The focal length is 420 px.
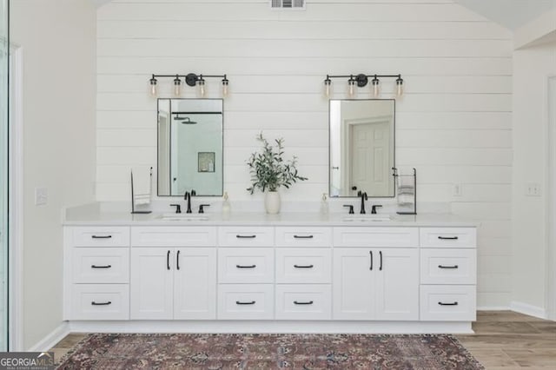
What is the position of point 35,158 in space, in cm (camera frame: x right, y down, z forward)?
(-168, -18, 290)

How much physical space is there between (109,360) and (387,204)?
2.60 m

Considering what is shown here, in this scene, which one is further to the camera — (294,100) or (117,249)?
(294,100)

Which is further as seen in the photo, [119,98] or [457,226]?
[119,98]

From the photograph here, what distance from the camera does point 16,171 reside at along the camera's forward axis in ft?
8.93

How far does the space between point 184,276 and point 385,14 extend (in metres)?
2.92

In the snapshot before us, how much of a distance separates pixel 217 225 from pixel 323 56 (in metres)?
1.84

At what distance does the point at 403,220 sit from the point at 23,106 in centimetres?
288

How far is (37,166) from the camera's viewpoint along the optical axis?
2934 millimetres

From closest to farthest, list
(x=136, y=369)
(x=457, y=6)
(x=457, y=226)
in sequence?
1. (x=136, y=369)
2. (x=457, y=226)
3. (x=457, y=6)

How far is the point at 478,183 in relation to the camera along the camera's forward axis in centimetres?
387

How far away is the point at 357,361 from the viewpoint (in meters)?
2.84

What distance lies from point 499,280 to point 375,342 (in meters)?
1.53

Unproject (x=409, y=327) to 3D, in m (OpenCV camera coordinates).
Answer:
(1.05, 1.14, 3.34)

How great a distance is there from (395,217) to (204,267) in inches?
65.2

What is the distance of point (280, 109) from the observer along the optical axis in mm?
3869

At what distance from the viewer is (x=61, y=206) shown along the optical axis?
3.25 m

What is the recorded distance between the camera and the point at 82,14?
3578mm

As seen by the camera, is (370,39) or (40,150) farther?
(370,39)

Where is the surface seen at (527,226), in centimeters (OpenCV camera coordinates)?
(226, 37, 379)

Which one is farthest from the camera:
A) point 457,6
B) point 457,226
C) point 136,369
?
point 457,6

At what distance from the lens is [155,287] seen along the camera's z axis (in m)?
3.26

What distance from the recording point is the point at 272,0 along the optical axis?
12.6ft
